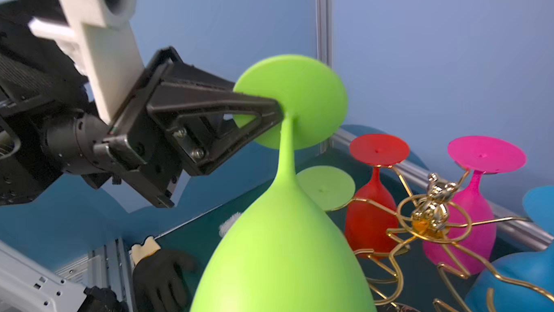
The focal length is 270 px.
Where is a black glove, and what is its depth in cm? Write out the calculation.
Location: (158, 280)
Endpoints: (153, 309), (171, 249)
Apparent size = √((171 − 153)² + (309 − 249)²) = 63 px
True size ≈ 13.3 cm
Depth = focal length × true size ÷ apparent size = 270 × 13.3 ÷ 63 = 57.0 cm
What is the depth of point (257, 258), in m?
0.09
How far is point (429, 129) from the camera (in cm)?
64.8
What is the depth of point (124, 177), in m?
0.17
